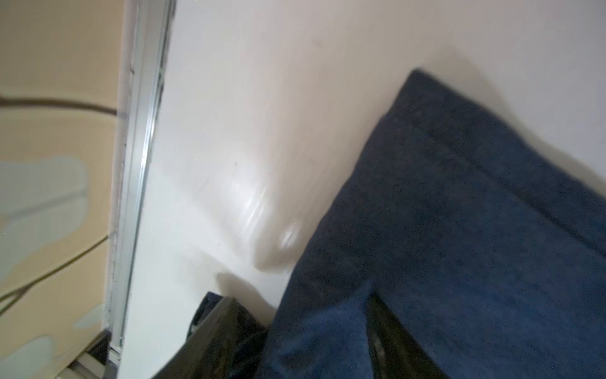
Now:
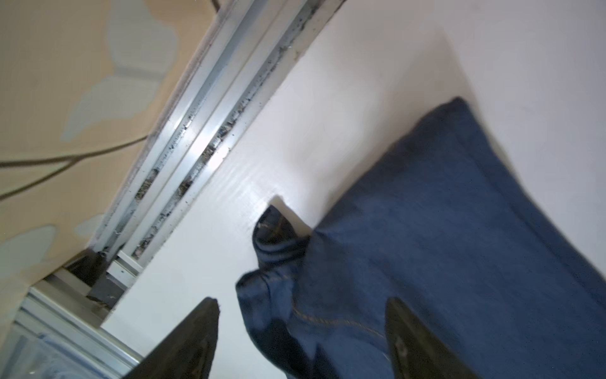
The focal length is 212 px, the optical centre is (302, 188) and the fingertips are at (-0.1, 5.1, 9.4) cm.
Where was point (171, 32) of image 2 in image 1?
[67, 158]
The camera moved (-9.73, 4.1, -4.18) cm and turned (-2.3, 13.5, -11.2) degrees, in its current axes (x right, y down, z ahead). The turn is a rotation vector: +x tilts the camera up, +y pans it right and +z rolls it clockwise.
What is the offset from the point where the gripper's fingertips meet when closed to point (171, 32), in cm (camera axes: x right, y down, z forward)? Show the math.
Match in image 1: (67, 158)
Lens distortion: small
Without the rotation = (67, 158) rotated by (2.3, -13.5, 11.2) degrees = (-74, 65)
Parallax in x = -74 - 171 = -245 px
Pixels from centre = -74 - 302 = -376 px
Depth = (focal length × move right - pixels from centre × move ahead) / parallax = (212 × (-9.73) - (-376) × (-4.18)) / (-245) = (-2062.76 - 1571.68) / (-245) = -3634.44 / (-245) = 14.8 cm
Right of the camera ≈ -9.2 cm
Down from the camera ≈ -10.3 cm
From the fingertips = (right, down, depth) - fingertips = (-9.2, -10.3, 14.8) - (-0.1, 5.1, 9.4) = (-9.1, -15.4, 5.4) cm
Is that point where the fingertips would close? no
